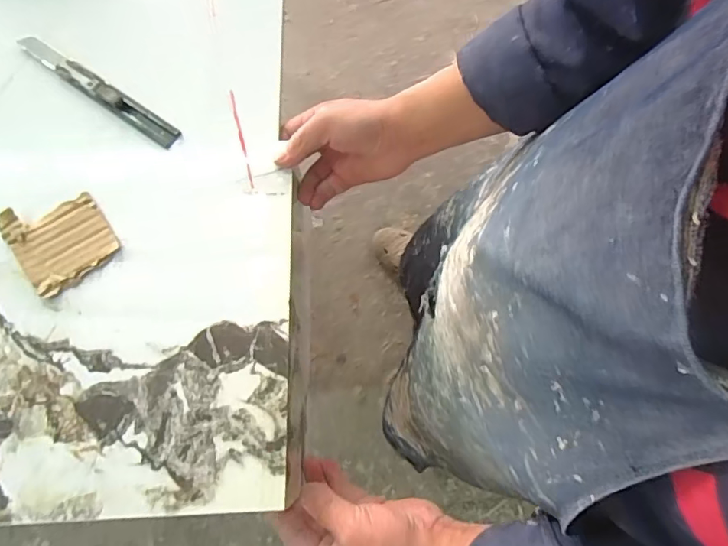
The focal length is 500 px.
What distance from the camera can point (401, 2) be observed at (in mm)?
1741

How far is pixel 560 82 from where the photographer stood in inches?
14.43

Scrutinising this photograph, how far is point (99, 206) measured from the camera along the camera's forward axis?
1.473 ft

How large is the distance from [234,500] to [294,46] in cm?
153.7

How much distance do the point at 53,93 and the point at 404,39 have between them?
4.631ft

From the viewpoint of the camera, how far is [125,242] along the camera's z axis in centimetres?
44.2

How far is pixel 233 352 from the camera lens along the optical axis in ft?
1.349

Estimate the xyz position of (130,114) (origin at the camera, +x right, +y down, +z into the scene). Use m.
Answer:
(-0.218, -0.149, 0.479)

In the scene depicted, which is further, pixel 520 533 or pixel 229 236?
pixel 229 236

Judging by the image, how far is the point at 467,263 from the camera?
344mm

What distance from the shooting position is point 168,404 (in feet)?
1.307

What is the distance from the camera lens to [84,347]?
1.353ft

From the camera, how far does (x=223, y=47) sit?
511 mm

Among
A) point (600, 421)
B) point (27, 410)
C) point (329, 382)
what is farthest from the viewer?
point (329, 382)

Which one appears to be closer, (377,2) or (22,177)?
(22,177)

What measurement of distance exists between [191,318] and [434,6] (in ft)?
5.530

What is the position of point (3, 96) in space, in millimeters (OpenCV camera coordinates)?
(-332, -163, 480)

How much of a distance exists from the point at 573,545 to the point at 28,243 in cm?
48.6

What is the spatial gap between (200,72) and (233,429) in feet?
1.116

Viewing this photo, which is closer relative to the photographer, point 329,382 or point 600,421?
point 600,421

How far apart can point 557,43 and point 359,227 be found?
42.42 inches

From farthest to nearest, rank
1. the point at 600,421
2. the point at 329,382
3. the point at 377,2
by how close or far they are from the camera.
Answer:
the point at 377,2, the point at 329,382, the point at 600,421

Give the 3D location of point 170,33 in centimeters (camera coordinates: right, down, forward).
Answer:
(-19.4, -24.2, 51.4)
